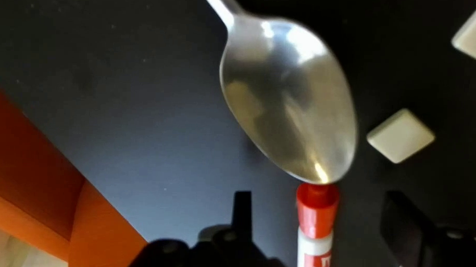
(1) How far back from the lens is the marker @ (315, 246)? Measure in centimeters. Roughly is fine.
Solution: Roughly 18 centimeters.
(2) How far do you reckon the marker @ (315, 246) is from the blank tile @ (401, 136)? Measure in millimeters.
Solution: It's about 67 millimeters.
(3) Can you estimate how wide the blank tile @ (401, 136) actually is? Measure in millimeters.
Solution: It measures about 19 millimeters.
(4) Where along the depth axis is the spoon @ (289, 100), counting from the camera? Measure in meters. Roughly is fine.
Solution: The camera is 0.13 meters from the spoon @ (289, 100).
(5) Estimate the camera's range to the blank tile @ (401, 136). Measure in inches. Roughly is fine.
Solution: Depth: 6 inches.
